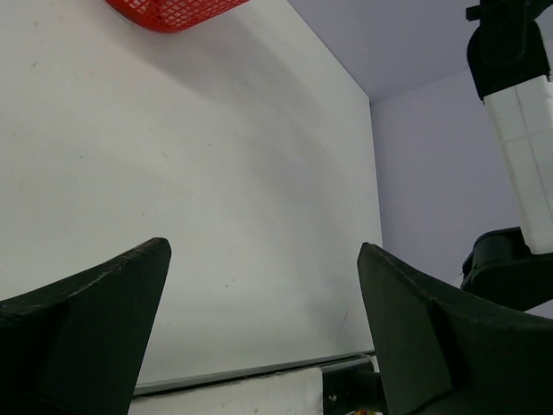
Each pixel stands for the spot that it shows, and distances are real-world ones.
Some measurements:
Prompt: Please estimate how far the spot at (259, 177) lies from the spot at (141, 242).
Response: 228 mm

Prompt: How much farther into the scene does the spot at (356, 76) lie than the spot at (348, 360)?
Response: 310 mm

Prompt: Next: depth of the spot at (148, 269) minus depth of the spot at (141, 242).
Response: -228 mm

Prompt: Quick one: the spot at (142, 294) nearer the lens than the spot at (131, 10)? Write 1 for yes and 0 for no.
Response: 1

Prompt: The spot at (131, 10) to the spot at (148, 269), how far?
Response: 365 mm

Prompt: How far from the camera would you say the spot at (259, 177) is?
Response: 537 mm

